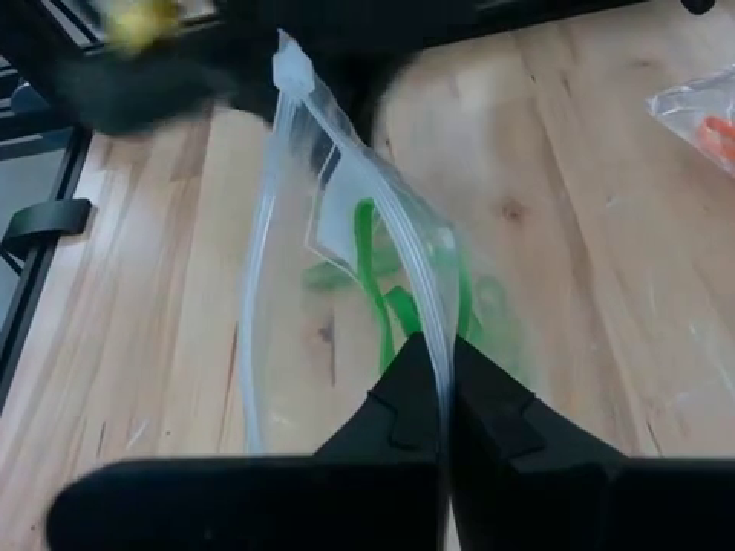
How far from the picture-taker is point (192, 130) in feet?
1.190

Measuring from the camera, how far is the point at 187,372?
10.25 inches

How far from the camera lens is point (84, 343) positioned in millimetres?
286

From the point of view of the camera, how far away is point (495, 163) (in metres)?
0.285

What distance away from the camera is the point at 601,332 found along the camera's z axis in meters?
0.220

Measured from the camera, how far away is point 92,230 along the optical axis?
33.3 centimetres

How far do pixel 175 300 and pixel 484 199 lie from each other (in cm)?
18.2

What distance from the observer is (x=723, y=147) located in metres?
0.232

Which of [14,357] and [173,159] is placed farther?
[173,159]

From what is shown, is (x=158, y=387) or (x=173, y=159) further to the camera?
(x=173, y=159)

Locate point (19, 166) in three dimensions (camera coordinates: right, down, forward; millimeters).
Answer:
(-263, -83, 389)

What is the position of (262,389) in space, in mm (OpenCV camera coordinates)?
(-51, 56, 246)

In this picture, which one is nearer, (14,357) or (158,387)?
(158,387)

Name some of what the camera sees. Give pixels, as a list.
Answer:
- clear plastic bag (352, 230)

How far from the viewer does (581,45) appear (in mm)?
319

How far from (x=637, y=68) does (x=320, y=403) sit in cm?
27.4

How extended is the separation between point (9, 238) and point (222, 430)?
0.215 meters

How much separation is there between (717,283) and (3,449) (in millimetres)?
359
